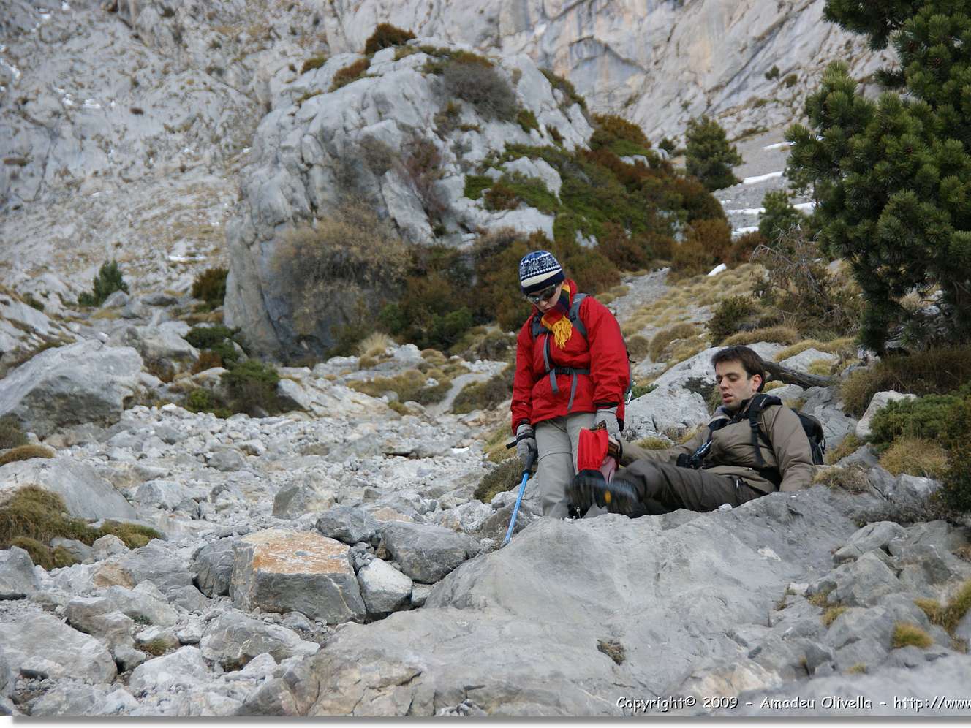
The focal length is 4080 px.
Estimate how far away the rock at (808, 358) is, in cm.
2000.0
